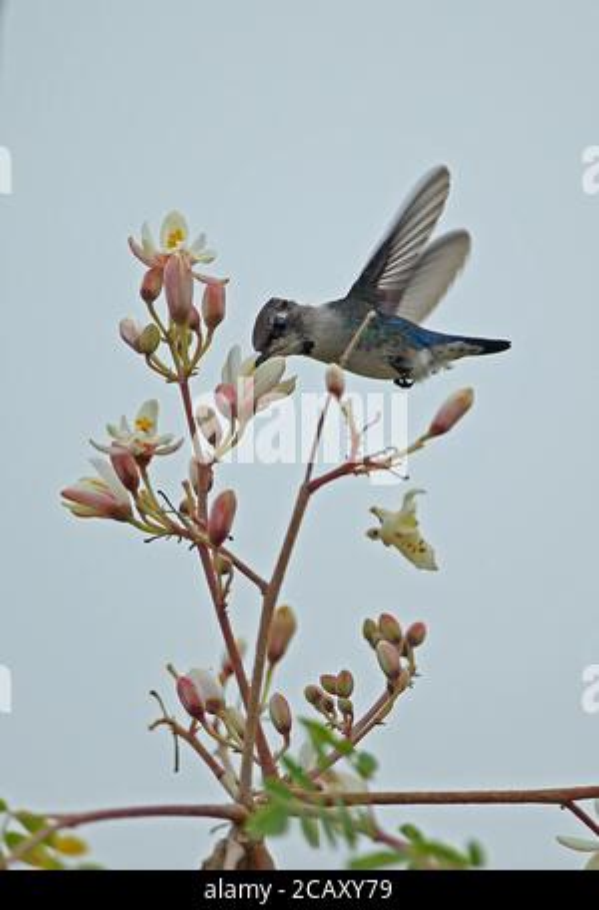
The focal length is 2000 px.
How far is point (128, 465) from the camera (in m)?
0.43
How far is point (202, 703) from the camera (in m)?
0.41
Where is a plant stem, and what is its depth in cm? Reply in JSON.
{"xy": [220, 605], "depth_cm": 39.8}
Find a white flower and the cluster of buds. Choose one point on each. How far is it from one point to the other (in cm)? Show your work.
White flower: pixel (140, 436), depth ≈ 44.0 cm
Cluster of buds: pixel (178, 298), depth ≈ 44.9 cm
Gap across the image ≈ 3.2 cm
Depth gap = 44.9 - 44.0 = 0.9 cm
Straight-line distance = sqrt(gap across the image^2 + depth gap^2) = sqrt(3.2^2 + 0.9^2) = 3.3 cm
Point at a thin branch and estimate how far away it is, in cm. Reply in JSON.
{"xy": [276, 587], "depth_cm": 36.4}
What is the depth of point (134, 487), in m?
0.43
